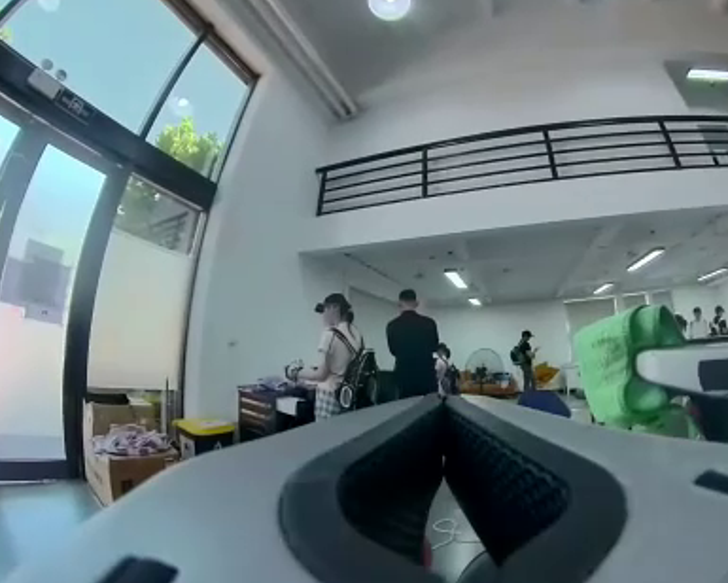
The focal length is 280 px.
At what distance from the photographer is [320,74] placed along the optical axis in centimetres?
335.1

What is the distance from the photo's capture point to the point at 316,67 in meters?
3.22

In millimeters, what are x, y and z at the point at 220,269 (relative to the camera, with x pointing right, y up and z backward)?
(-1377, 184, -2701)

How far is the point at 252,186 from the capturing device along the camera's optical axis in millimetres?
2971

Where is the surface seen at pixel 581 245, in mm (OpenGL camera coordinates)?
(2828, 569, -3004)

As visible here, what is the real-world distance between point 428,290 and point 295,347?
307.9cm

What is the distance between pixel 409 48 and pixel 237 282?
392.4cm

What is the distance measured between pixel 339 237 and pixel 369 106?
7.181ft

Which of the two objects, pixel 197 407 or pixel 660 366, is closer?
pixel 660 366

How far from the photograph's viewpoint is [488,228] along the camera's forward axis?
250.8cm

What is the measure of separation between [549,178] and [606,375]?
3.08m

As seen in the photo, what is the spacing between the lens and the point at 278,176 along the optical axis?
3.27 metres

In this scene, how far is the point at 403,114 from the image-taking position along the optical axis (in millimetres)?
3488

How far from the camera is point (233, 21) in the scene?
2344 mm

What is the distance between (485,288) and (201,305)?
4623 mm

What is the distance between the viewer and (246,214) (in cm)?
292.8

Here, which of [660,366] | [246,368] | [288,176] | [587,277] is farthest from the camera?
[587,277]

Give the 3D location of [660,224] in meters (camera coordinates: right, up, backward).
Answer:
(3.582, 0.753, -2.235)

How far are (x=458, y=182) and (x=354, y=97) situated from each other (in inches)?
96.02

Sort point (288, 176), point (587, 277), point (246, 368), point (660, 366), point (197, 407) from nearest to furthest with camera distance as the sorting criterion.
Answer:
1. point (660, 366)
2. point (197, 407)
3. point (246, 368)
4. point (288, 176)
5. point (587, 277)

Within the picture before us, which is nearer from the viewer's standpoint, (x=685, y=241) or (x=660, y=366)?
(x=660, y=366)

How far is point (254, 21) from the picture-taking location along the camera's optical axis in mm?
2580
